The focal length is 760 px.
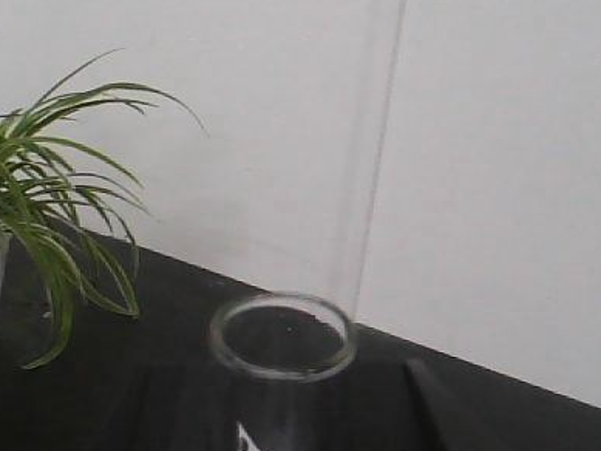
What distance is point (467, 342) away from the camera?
3.272ft

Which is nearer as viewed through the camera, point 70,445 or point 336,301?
point 70,445

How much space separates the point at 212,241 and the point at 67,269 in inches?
12.27

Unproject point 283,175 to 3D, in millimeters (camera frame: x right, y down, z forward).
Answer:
(-24, -70, 1071)

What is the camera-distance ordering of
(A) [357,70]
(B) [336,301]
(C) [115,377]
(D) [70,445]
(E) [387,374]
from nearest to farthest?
(E) [387,374] < (D) [70,445] < (C) [115,377] < (A) [357,70] < (B) [336,301]

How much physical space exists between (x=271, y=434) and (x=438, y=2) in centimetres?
89.1

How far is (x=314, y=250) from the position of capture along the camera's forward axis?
1075 mm

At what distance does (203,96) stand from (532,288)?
0.524 meters

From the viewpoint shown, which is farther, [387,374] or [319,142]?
[319,142]

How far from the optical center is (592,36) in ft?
2.787

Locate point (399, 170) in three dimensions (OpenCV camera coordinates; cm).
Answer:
(12.7, -7.1, 98.8)

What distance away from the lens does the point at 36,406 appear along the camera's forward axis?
0.758m

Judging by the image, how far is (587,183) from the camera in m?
0.884

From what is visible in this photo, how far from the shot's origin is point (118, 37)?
1158mm

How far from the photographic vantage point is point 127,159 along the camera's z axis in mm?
1194

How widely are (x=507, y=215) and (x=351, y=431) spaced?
2.870 feet

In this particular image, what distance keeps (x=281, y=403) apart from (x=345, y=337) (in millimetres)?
15

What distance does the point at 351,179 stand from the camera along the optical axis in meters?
1.023

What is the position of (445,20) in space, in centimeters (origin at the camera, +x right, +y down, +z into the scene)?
(17.3, -24.5, 91.9)

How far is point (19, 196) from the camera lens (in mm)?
801

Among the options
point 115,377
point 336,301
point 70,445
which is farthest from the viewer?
point 336,301

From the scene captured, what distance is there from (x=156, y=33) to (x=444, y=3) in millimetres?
435
